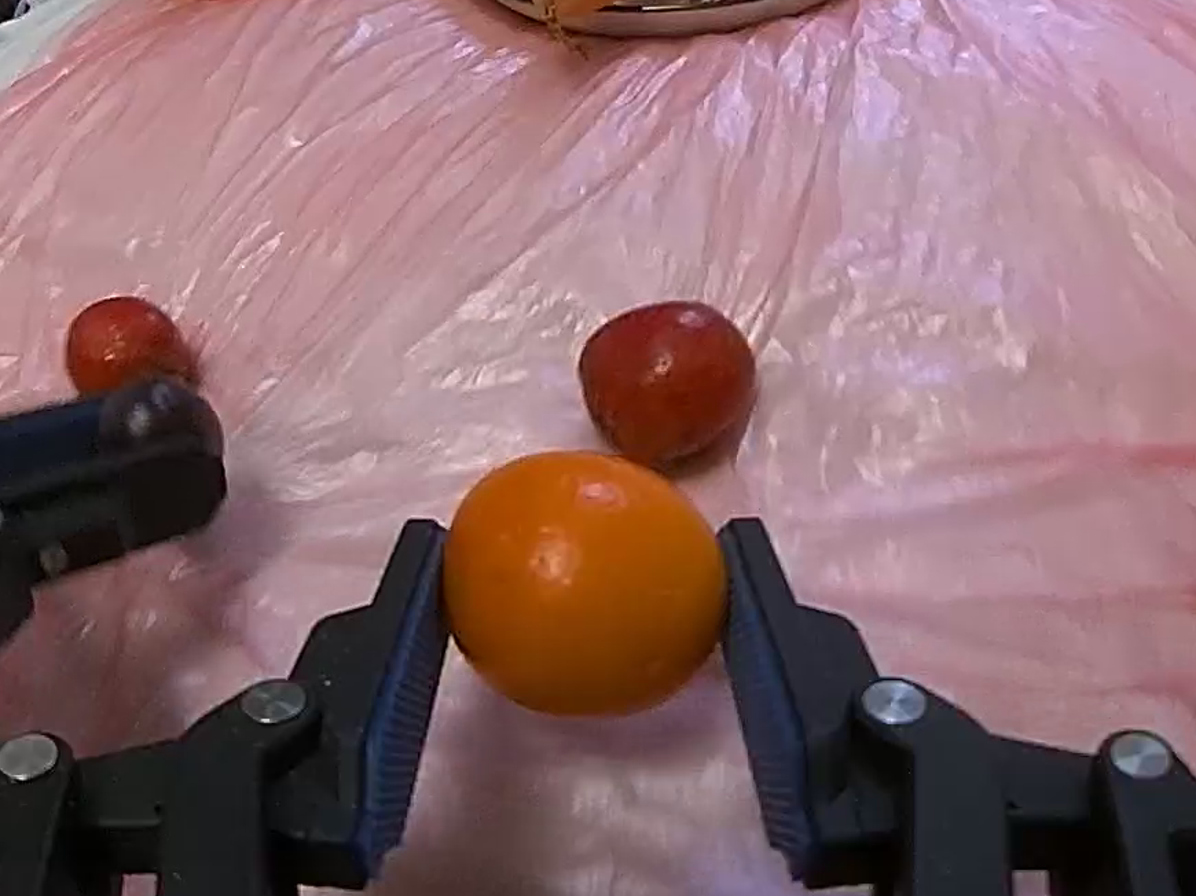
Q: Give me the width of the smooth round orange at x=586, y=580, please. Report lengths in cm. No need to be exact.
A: In reality, the smooth round orange at x=586, y=580 is 4 centimeters wide.
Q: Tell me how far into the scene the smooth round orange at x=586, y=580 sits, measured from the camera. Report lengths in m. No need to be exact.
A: The depth of the smooth round orange at x=586, y=580 is 0.09 meters.
